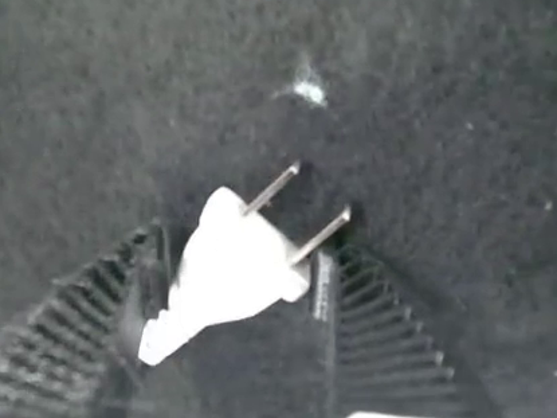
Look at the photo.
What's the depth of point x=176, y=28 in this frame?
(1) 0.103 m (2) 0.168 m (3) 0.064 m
(1) 0.103 m
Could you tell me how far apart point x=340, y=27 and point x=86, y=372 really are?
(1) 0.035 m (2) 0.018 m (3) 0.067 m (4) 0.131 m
(3) 0.067 m
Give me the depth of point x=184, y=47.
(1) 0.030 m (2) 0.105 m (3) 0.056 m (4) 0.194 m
(2) 0.105 m
